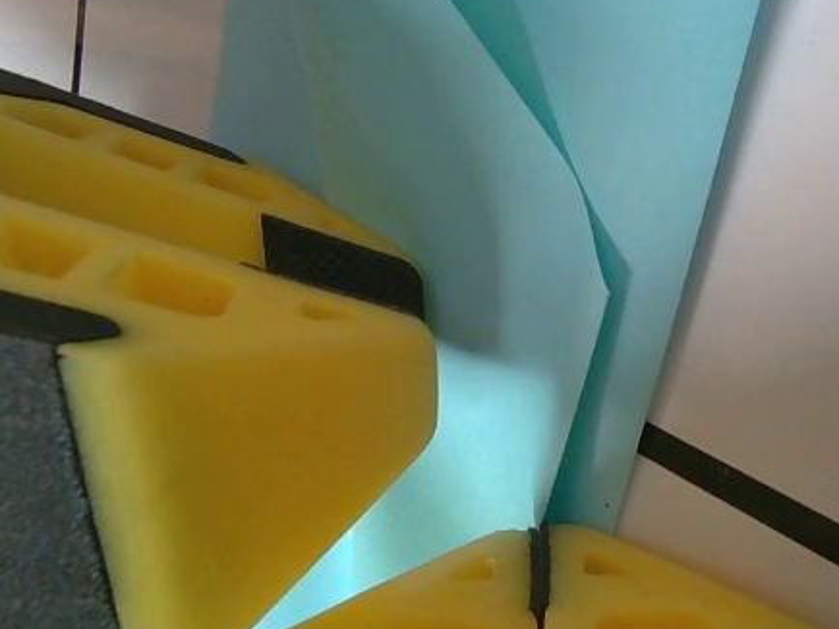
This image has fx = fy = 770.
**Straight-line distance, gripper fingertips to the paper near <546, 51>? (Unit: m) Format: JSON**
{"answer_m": 0.062}

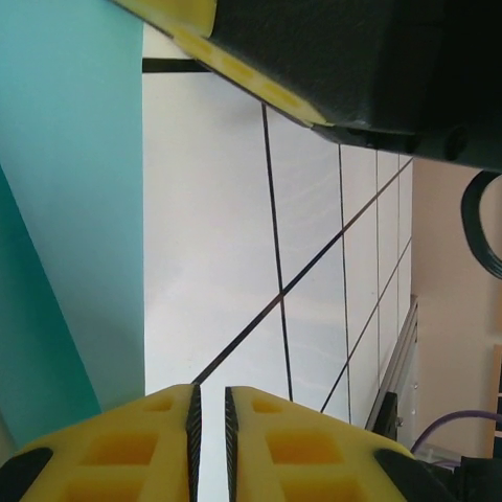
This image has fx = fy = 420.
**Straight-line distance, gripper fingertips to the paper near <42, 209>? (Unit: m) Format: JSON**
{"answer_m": 0.057}

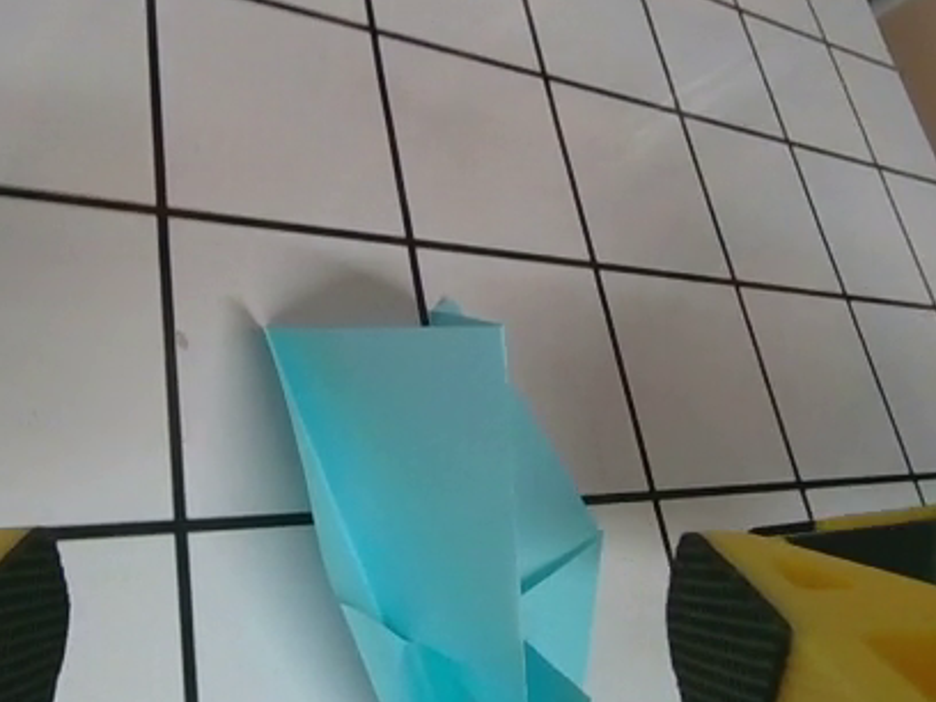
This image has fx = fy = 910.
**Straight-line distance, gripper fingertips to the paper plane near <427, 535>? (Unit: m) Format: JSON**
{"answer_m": 0.200}

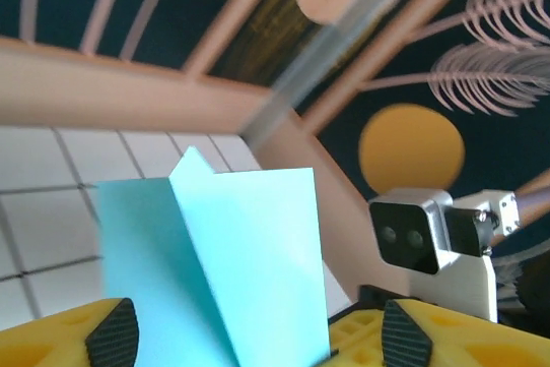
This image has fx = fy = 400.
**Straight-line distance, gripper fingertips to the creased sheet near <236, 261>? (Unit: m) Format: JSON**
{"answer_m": 0.057}

